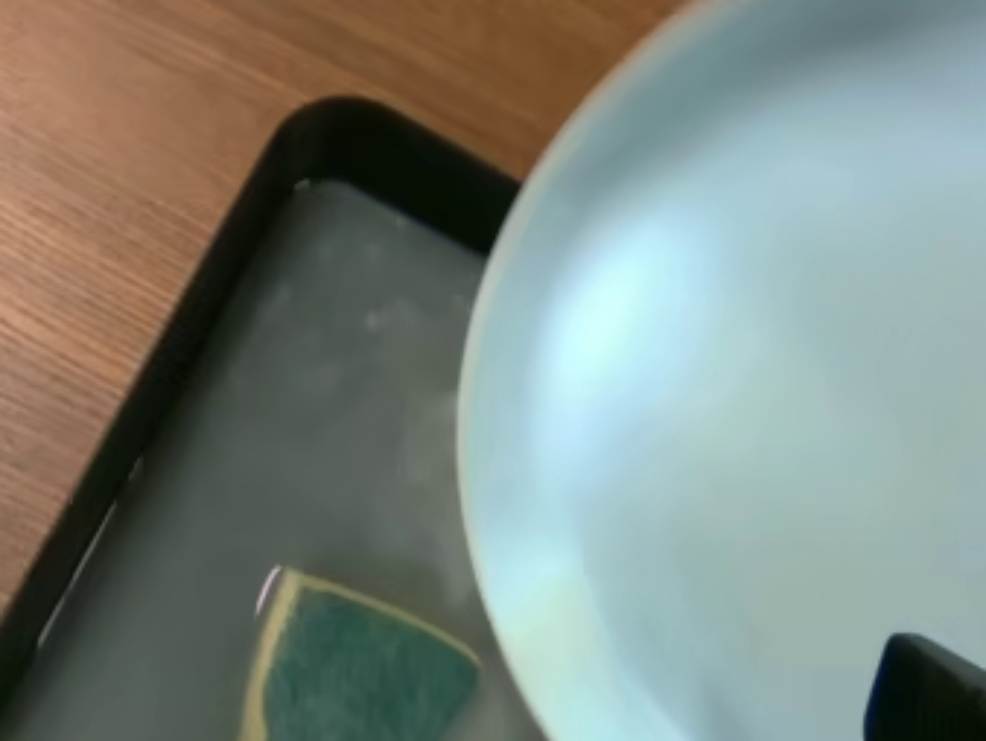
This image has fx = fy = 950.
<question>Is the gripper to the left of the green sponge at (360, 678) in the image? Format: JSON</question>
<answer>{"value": false}</answer>
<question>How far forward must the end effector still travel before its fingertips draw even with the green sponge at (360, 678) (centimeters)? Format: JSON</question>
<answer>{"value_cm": 13.0}</answer>
